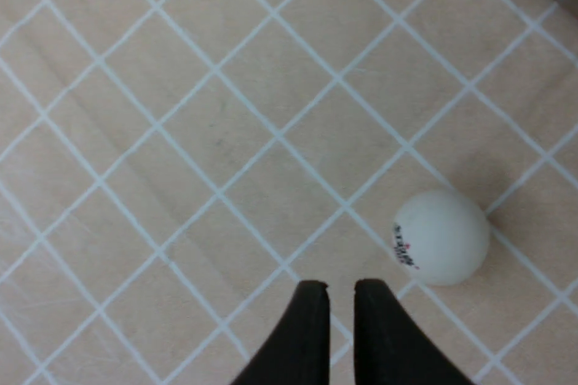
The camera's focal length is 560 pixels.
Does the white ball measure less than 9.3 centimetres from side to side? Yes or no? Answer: yes
